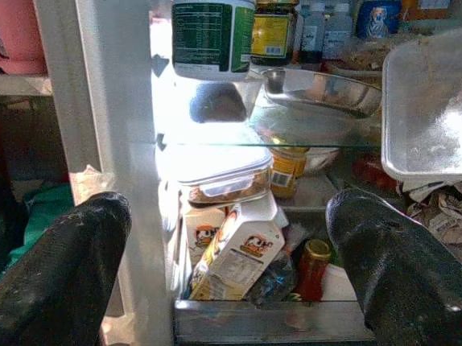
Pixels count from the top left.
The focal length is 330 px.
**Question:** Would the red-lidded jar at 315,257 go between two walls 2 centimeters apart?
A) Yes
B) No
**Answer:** B

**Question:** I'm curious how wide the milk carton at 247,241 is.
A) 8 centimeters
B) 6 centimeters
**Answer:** A

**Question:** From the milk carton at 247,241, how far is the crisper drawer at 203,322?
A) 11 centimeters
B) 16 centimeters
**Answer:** B

